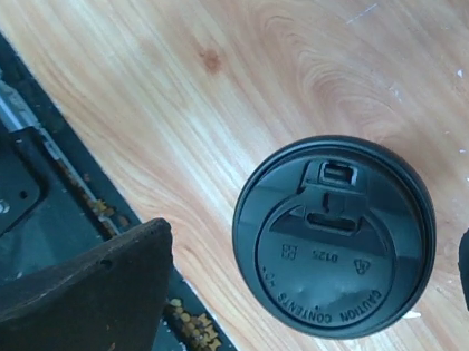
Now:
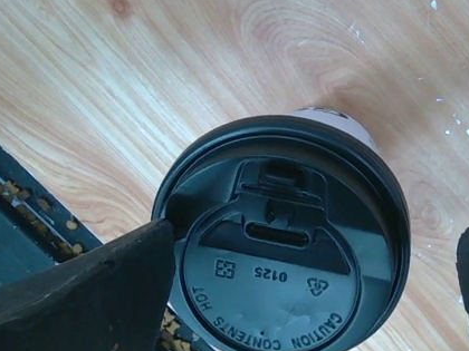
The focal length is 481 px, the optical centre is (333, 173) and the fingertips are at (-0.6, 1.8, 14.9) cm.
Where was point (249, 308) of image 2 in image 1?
[306, 285]
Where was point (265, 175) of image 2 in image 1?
[324, 173]
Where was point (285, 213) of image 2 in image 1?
[338, 204]
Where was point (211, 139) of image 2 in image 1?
[284, 151]
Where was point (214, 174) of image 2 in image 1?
[287, 171]
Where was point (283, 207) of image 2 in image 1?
[336, 199]
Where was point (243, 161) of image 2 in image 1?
[308, 161]
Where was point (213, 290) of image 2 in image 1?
[279, 269]
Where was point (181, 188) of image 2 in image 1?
[262, 182]
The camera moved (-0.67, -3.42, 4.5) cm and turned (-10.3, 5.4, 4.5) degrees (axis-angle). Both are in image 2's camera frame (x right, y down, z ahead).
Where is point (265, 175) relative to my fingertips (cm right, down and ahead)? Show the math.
Same point in image 1: (324, 173)
Lens distortion: small
With the camera's turn undone = (324, 173) rotated by (10.3, -5.4, -4.5) degrees = (274, 88)
Parallax in y = 88 - 175 = -87 px
Pixels from centre = 88 - 173 = -85 px
Depth = (focal length × move down - pixels from centre × move ahead) / parallax = (481 × (-3.42) - (-85) × 4.5) / (-87) = (-1645.02 - (-382.5)) / (-87) = -1262.52 / (-87) = 14.5 cm
Right of the camera = (x - centre x) × depth / focal length = (265 - 333) × 14.5 / 481 = -2.0 cm
Down from the camera = (y - centre y) × depth / focal length = (175 - 173) × 14.5 / 481 = 0.1 cm
Offset = (right, down, depth) - fingertips = (-2.0, 0.1, 14.5) - (-0.6, 1.8, 14.9) = (-1.4, -1.7, -0.4) cm
Between the fingers? maybe
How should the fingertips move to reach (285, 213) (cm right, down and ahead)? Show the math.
Same point in image 1: (338, 204)
Lens distortion: small
With the camera's turn undone = (338, 204) rotated by (10.3, -5.4, -4.5) degrees = (291, 119)
Parallax in y = 119 - 213 = -94 px
Pixels from centre = 119 - 173 = -54 px
Depth = (focal length × move down - pixels from centre × move ahead) / parallax = (481 × (-3.42) - (-54) × 4.5) / (-94) = (-1645.02 - (-243)) / (-94) = -1402.02 / (-94) = 14.9 cm
Right of the camera = (x - centre x) × depth / focal length = (285 - 333) × 14.9 / 481 = -1.5 cm
Down from the camera = (y - centre y) × depth / focal length = (213 - 173) × 14.9 / 481 = 1.2 cm
Offset = (right, down, depth) - fingertips = (-1.5, 1.2, 14.9) - (-0.6, 1.8, 14.9) = (-0.9, -0.6, 0.0) cm
Between the fingers? yes
